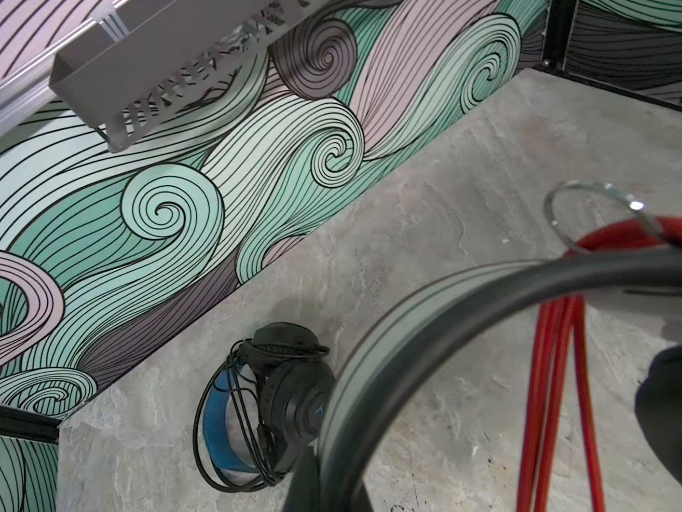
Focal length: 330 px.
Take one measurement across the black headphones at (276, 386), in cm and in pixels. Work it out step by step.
Physical span: about 24.7 cm
Endpoints: (211, 486), (312, 333)
Apparent span = sqrt((312 - 211)^2 + (486 - 333)^2) = 183 px
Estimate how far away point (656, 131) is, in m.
0.475
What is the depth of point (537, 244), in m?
0.455
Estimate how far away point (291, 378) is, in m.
0.381
